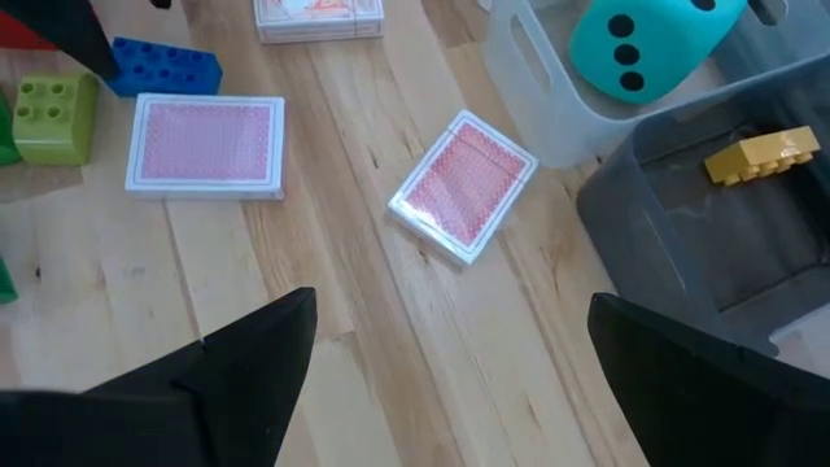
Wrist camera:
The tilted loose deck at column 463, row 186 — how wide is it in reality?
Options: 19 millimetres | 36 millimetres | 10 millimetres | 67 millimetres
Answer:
67 millimetres
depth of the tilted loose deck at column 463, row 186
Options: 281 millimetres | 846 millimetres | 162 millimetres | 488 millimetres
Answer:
281 millimetres
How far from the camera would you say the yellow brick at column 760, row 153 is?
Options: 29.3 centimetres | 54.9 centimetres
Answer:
29.3 centimetres
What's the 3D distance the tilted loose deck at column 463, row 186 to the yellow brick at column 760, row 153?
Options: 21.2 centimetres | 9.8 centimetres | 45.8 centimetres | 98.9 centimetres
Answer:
21.2 centimetres
